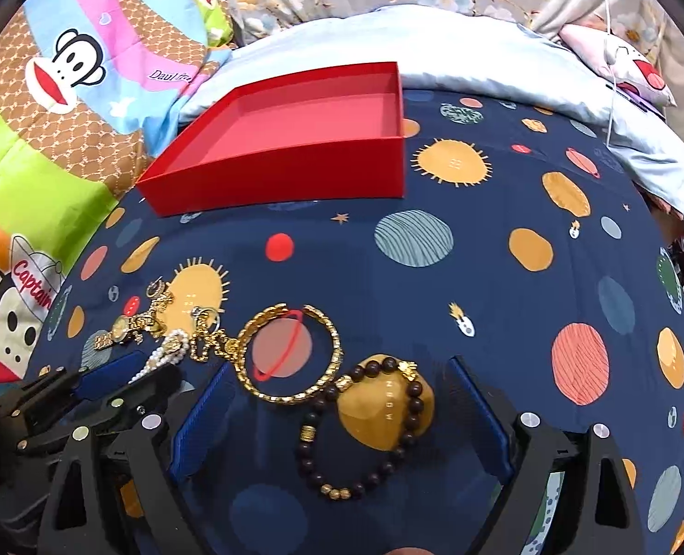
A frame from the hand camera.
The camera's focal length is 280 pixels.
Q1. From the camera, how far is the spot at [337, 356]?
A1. Roughly 137 millimeters.

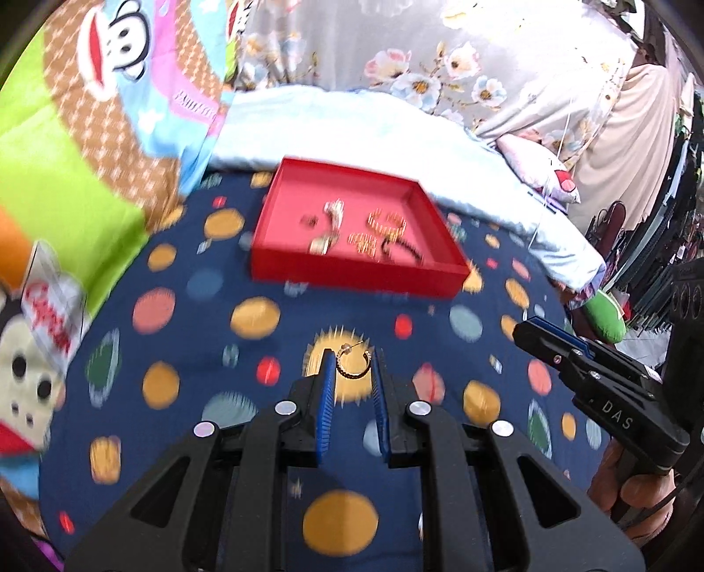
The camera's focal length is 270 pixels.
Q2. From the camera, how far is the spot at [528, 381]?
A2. Roughly 264 millimeters.

